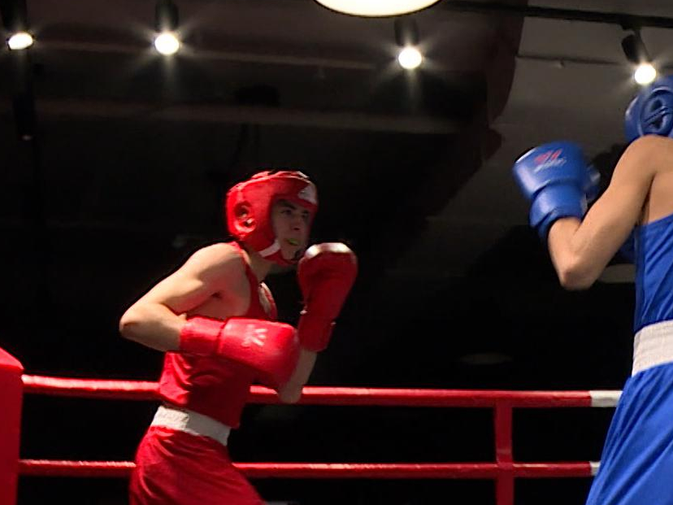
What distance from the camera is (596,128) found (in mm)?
5427

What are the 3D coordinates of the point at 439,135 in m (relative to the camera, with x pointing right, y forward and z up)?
(0.55, 6.63, 0.63)

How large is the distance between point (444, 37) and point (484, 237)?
7.13 ft

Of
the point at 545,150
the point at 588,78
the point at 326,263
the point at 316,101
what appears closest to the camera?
the point at 545,150

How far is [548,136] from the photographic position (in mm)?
5481

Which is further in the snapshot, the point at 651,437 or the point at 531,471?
the point at 531,471

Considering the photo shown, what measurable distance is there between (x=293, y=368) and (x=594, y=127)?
11.5ft

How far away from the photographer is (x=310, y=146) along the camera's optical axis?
23.0ft

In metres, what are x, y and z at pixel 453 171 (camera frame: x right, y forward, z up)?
(0.61, 6.43, 0.42)

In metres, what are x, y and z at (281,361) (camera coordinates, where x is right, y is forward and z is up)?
(-0.09, 2.09, -0.18)

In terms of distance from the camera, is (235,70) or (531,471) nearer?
(531,471)

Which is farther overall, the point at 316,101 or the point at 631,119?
the point at 316,101

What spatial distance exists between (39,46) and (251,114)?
47.2 inches

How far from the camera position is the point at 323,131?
6.77m

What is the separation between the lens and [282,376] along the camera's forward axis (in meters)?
2.12

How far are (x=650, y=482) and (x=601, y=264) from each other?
316 millimetres

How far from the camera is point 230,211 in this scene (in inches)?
93.4

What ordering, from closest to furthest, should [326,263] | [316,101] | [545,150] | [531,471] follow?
1. [545,150]
2. [326,263]
3. [531,471]
4. [316,101]

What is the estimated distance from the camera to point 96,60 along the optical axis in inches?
226

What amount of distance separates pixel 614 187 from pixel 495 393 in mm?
1224

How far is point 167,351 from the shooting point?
220 centimetres

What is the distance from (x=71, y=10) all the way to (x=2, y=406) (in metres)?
2.86

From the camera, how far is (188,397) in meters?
2.23
